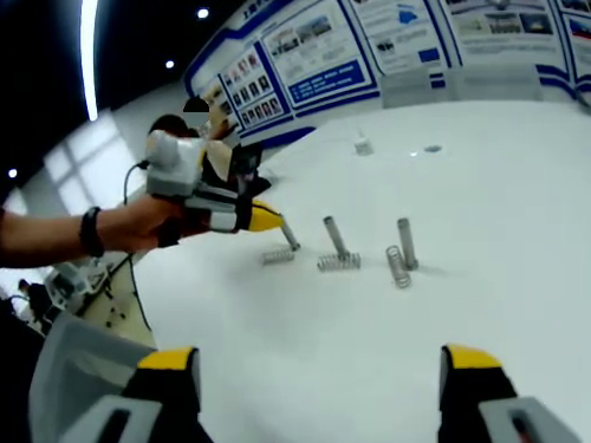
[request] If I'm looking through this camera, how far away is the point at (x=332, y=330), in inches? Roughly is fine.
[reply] The point at (x=332, y=330) sits about 8 inches away.
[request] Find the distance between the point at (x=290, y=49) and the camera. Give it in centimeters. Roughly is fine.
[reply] Its depth is about 230 centimeters.
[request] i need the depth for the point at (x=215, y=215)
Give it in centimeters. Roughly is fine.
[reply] Estimated at 28 centimeters.
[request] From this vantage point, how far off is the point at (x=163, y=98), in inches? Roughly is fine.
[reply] Approximately 155 inches.
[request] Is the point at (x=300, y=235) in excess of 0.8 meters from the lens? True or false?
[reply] false
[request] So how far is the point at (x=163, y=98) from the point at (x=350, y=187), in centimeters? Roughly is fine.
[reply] That's roughly 499 centimeters.
